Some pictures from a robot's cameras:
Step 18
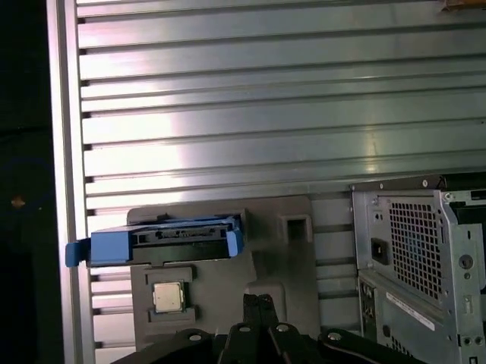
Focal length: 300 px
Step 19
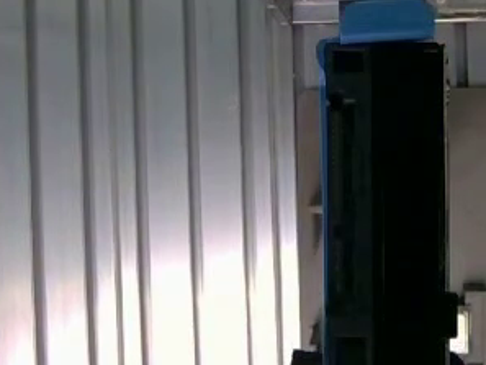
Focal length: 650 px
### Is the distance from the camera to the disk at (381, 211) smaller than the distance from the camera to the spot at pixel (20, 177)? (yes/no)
yes

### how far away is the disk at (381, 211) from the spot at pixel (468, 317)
14.3 inches

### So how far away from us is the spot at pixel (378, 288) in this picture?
4.8 inches

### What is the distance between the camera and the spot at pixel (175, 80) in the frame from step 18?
14.5 inches

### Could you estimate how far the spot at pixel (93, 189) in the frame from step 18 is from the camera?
14.3 inches

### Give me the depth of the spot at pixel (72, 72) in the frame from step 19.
19.5 inches

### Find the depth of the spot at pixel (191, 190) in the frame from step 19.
19.3 inches

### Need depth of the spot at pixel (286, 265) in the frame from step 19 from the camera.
19.1 inches

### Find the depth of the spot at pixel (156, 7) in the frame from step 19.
18.9 inches

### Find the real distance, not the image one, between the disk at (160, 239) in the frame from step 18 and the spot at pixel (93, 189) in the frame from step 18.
8.0 inches

